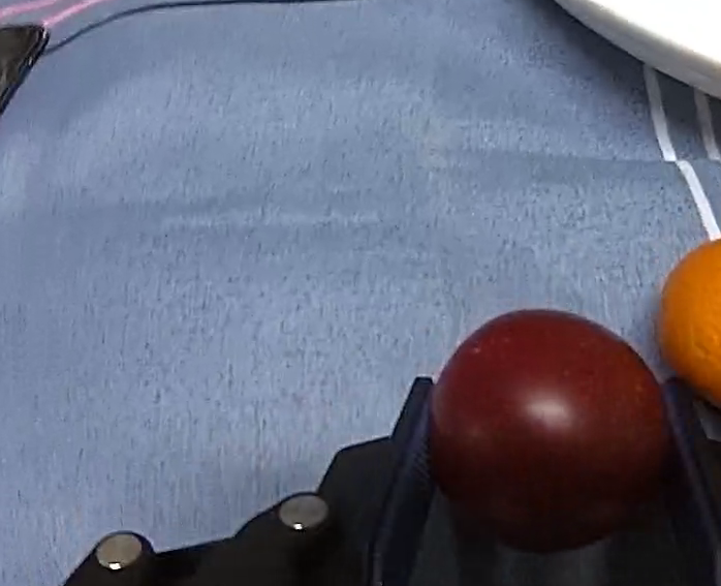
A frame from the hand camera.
Query: What's the range from the camera to point (341, 217)?
Result: about 16.1 cm
Query: What's the range from the camera to point (574, 88)?
Result: about 17.1 cm
Query: What's the range from the camera to point (260, 494)?
Result: about 13.0 cm
Query: What's the range from the camera to point (692, 82)?
Result: about 14.3 cm
Query: What's the range from the camera to point (211, 80)?
Result: about 19.6 cm
